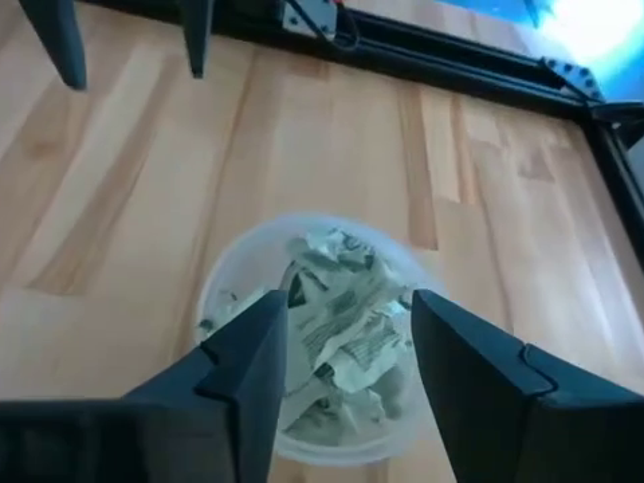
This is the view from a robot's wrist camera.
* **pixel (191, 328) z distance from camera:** 24.8 cm
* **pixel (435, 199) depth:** 35.2 cm
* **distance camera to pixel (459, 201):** 35.7 cm
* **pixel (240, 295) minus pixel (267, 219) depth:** -13.1 cm
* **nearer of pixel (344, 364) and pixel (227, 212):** Pixel (344, 364)
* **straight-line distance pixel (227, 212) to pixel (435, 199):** 16.5 cm
